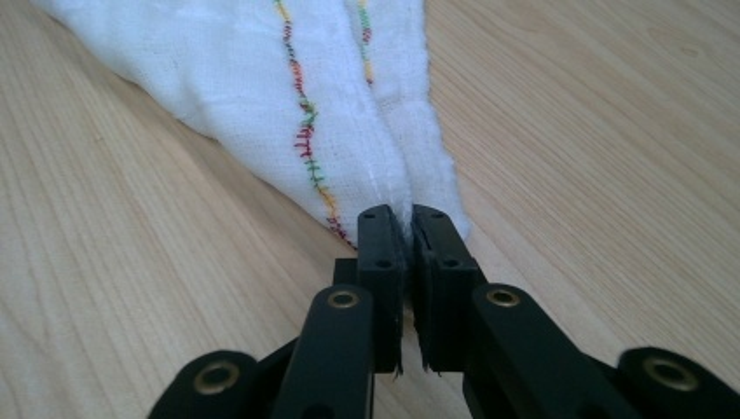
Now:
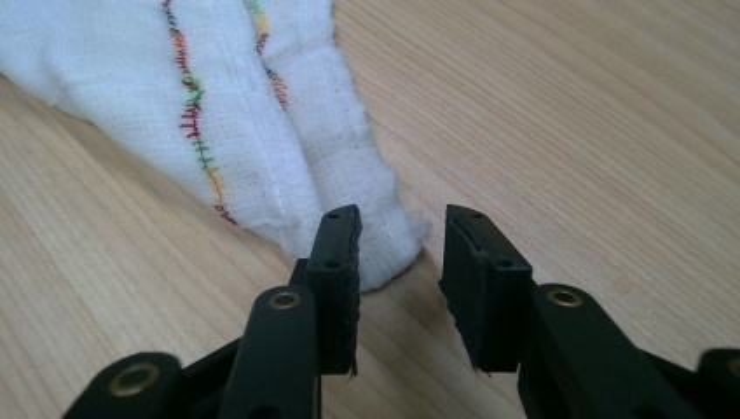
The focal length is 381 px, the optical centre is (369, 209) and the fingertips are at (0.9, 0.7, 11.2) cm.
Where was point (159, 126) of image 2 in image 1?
[277, 145]
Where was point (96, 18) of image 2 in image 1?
[230, 46]
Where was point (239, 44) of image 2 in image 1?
[350, 73]
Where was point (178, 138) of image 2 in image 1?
[293, 157]
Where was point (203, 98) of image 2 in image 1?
[316, 120]
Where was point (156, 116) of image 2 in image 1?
[274, 135]
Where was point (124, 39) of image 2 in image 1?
[253, 65]
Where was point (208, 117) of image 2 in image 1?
[320, 138]
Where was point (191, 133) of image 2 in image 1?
[304, 152]
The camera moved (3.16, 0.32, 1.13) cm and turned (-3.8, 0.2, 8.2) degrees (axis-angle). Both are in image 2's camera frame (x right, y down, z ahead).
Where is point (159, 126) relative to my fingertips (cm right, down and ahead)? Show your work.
Match in image 1: (277, 145)
Lens distortion: small
Without the rotation = (277, 145) rotated by (3.8, -0.2, -8.2) degrees = (264, 133)
Parallax in x = 264 - 159 = 105 px
Pixels from centre = 264 - 369 = -105 px
Depth = (focal length * move right - pixels from centre * move ahead) / parallax = (381 * 3.16 - (-105) * 1.13) / 105 = (1203.96 - (-118.65)) / 105 = 1322.61 / 105 = 12.6 cm
Right of the camera = (x - centre x) * depth / focal length = (159 - 369) * 12.6 / 381 = -6.9 cm
Down from the camera = (y - centre y) * depth / focal length = (126 - 209) * 12.6 / 381 = -2.7 cm
Offset = (right, down, depth) - fingertips = (-6.9, -2.7, 12.6) - (0.9, 0.7, 11.2) = (-7.8, -3.4, 1.4) cm
Between the fingers? no
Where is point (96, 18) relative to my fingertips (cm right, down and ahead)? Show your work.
Match in image 1: (230, 46)
Lens distortion: small
Without the rotation = (230, 46) rotated by (3.8, -0.2, -8.2) degrees = (200, 38)
Parallax in x = 200 - 96 = 104 px
Pixels from centre = 200 - 369 = -169 px
Depth = (focal length * move right - pixels from centre * move ahead) / parallax = (381 * 3.16 - (-169) * 1.13) / 104 = (1203.96 - (-190.97)) / 104 = 1394.93 / 104 = 13.4 cm
Right of the camera = (x - centre x) * depth / focal length = (96 - 369) * 13.4 / 381 = -9.6 cm
Down from the camera = (y - centre y) * depth / focal length = (18 - 209) * 13.4 / 381 = -6.7 cm
Offset = (right, down, depth) - fingertips = (-9.6, -6.7, 13.4) - (0.9, 0.7, 11.2) = (-10.5, -7.4, 2.2) cm
Between the fingers? no
